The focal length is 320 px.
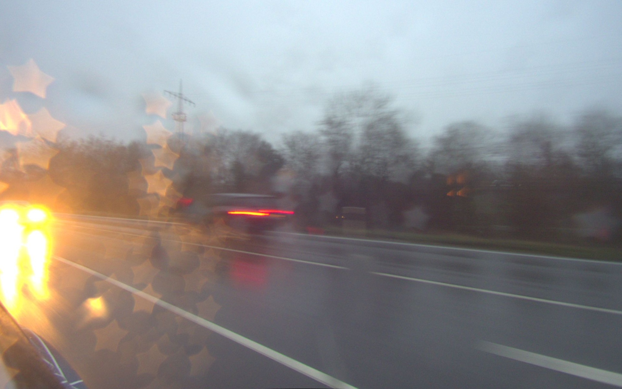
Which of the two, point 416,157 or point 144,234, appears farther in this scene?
point 416,157

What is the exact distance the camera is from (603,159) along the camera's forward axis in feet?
59.9

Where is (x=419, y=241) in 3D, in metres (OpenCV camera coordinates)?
(3.91, 1.62, 11.13)

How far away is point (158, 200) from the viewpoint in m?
37.3

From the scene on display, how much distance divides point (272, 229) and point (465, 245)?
5316 millimetres

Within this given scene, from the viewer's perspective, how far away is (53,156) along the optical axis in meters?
58.4

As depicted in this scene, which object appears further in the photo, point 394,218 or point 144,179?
point 144,179

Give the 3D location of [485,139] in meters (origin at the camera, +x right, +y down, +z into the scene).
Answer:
(13.18, -3.85, 23.76)

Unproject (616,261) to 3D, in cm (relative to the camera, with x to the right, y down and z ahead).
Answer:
(657, 140, 683)

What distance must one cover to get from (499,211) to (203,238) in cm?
1359

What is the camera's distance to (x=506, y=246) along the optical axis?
8212mm

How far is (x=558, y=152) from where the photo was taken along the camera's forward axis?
61.1 ft

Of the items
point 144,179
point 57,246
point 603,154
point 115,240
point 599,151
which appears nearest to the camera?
point 57,246

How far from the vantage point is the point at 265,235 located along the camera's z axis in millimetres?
9604

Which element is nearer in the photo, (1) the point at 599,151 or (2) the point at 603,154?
(1) the point at 599,151

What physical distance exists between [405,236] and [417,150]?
1127 cm

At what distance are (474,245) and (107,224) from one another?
17.7m

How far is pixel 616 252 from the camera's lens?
7.51 meters

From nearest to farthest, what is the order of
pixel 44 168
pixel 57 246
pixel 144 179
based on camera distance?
pixel 57 246, pixel 144 179, pixel 44 168

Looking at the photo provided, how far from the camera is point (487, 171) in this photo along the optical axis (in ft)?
59.1

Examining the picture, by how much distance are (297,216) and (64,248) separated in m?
6.74

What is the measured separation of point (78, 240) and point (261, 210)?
652 cm

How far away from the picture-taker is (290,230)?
31.9 ft
